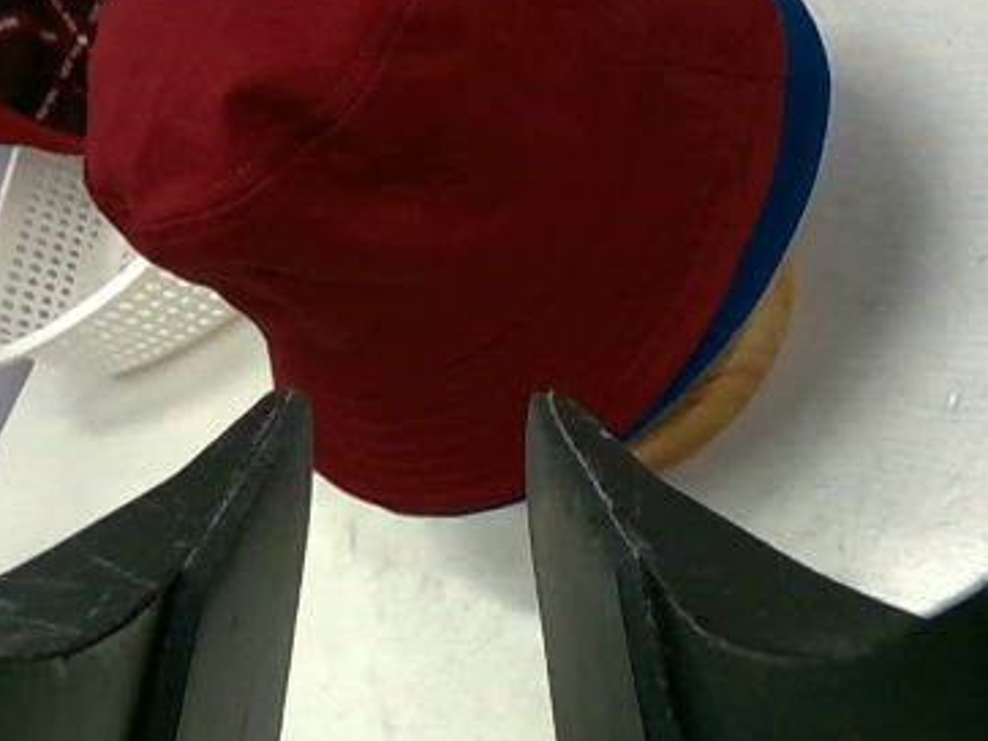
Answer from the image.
Query: If the robot picked up the wooden stand near (676, 437), would it need to carry it left or right to reach the red cap near (439, 96)?
Result: left
Query: After a forward step of 6 cm, would the gripper's fingertips sit short of the red cap near (439, 96)?
Result: yes
Query: Along the gripper's pointing axis, does a displacement of 20 cm bring the fingertips beyond the plane level with the wooden stand near (676, 437)?
Result: yes
Query: Which direction in the image, down or up, should the wooden stand near (676, 437) be moved toward the red cap near (439, 96)?
Result: up
